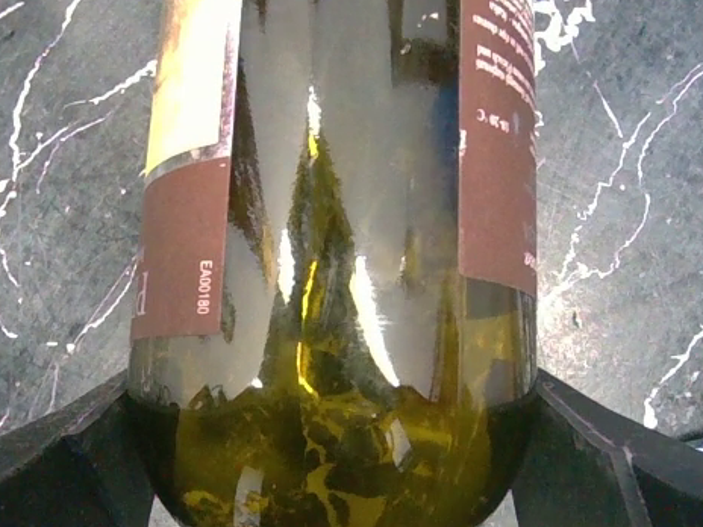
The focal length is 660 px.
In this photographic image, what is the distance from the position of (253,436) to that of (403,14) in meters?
0.066

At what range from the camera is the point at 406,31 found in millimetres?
100

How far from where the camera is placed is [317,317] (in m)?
0.092

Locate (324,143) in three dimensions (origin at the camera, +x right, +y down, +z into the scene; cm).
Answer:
(-0.4, -1.7, 9.6)

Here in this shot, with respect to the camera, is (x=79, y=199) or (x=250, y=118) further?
(x=79, y=199)

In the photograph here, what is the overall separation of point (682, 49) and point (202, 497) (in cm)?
18.6

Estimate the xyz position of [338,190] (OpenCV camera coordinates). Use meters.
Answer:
(-0.002, -0.011, 0.095)

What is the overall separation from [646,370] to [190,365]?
15.3 centimetres

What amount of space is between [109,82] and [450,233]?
136 mm

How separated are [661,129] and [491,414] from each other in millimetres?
136

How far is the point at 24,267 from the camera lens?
19.1 cm

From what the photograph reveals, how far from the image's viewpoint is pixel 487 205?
0.337 feet

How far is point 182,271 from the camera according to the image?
0.324 ft

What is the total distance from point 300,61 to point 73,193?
11.9 centimetres

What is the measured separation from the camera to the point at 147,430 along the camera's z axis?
0.341 ft

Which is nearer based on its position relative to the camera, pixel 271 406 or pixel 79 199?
pixel 271 406

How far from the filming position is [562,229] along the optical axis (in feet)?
0.645

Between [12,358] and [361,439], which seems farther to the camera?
[12,358]

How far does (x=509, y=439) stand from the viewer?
0.346 ft

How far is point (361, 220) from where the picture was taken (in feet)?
0.310

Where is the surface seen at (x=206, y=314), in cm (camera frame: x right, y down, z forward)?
(-2.1, 0.7, 9.5)
